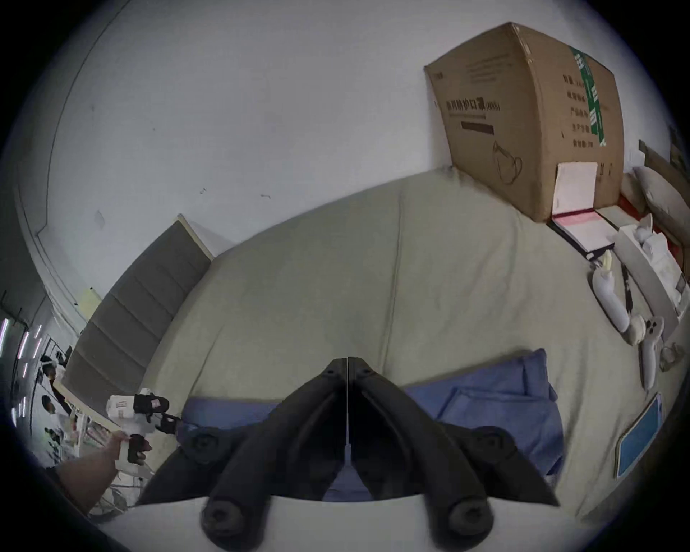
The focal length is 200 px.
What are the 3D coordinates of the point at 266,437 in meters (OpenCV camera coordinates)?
(-0.024, 0.049, 0.046)

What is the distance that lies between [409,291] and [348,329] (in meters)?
0.134

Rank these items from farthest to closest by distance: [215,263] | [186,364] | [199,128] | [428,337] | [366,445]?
[215,263] → [199,128] → [186,364] → [428,337] → [366,445]

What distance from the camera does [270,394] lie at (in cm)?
31.3

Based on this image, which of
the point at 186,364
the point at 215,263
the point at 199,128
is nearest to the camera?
the point at 186,364

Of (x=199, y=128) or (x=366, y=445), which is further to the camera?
(x=199, y=128)

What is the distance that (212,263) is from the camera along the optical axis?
43.96 inches

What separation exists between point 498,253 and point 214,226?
1.342 meters

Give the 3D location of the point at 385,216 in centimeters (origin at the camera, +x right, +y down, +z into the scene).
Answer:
(12.8, -19.3, 62.7)

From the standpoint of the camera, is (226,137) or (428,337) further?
(226,137)

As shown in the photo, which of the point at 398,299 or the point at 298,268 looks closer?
the point at 398,299

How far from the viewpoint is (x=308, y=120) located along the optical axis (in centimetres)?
70.9

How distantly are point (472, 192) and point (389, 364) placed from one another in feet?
1.972

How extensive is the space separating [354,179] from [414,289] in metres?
0.712

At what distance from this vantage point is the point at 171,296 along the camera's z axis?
81.2cm

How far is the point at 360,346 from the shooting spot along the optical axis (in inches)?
12.88

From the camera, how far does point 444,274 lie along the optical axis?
0.366m

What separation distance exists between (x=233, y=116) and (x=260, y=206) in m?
0.498

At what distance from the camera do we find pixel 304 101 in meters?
0.647

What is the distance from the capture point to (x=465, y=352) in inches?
9.75

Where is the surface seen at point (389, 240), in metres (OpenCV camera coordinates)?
(0.116, -0.094, 0.518)

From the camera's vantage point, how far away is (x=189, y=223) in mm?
1029

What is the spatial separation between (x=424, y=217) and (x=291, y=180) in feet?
2.196
